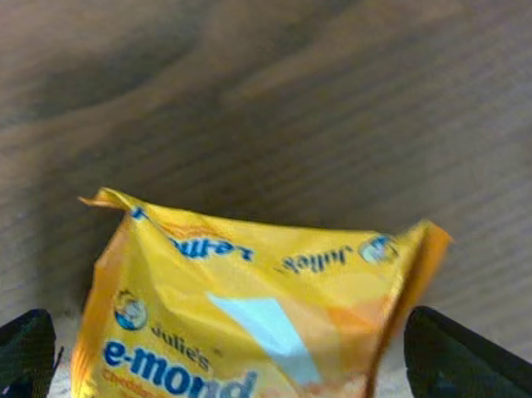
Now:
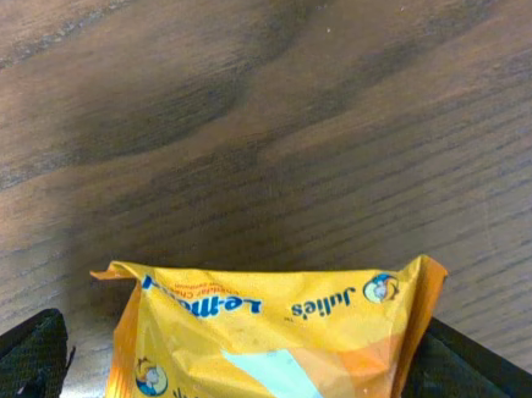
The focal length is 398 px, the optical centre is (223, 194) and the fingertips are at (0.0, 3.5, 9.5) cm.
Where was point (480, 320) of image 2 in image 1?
[460, 255]
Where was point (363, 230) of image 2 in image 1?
[337, 169]
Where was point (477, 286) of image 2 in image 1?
[458, 221]
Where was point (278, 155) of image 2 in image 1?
[242, 97]
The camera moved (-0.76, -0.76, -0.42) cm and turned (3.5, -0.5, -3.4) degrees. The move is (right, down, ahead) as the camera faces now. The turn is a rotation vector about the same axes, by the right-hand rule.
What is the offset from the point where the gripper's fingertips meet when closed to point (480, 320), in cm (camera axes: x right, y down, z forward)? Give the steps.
In image 1: (460, 255)
Lens distortion: small
Corrected for the turn = (460, 255) rotated by (-3.5, 0.5, 3.4) degrees = (463, 295)
Disparity in y = 295 - 320 = -25 px
Pixels from centre = 295 - 194 = 101 px
Depth = (focal length × move down - pixels from centre × move ahead) / disparity = (398 × (-0.76) - 101 × (-0.42)) / (-25) = (-302.48 - (-42.42)) / (-25) = -260.06 / (-25) = 10.4 cm
Right of the camera = (x - centre x) × depth / focal length = (480 - 223) × 10.4 / 398 = 6.7 cm
Down from the camera = (y - centre y) × depth / focal length = (320 - 194) × 10.4 / 398 = 3.3 cm
Offset = (right, down, depth) - fingertips = (6.7, 3.3, 10.4) - (0.0, 3.5, 9.5) = (6.7, -0.2, 0.9) cm
Between the fingers? no
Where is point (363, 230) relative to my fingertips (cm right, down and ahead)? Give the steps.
In image 1: (337, 169)
Lens distortion: small
Corrected for the turn = (337, 169) rotated by (-3.5, 0.5, 3.4) degrees = (341, 200)
Disparity in y = 200 - 230 = -30 px
Pixels from centre = 200 - 194 = 6 px
Depth = (focal length × move down - pixels from centre × move ahead) / disparity = (398 × (-0.76) - 6 × (-0.42)) / (-30) = (-302.48 - (-2.52)) / (-30) = -299.96 / (-30) = 10.0 cm
Right of the camera = (x - centre x) × depth / focal length = (363 - 223) × 10.0 / 398 = 3.5 cm
Down from the camera = (y - centre y) × depth / focal length = (230 - 194) × 10.0 / 398 = 0.9 cm
Offset = (right, down, depth) - fingertips = (3.5, 0.9, 10.0) - (0.0, 3.5, 9.5) = (3.5, -2.6, 0.5) cm
Between the fingers? no
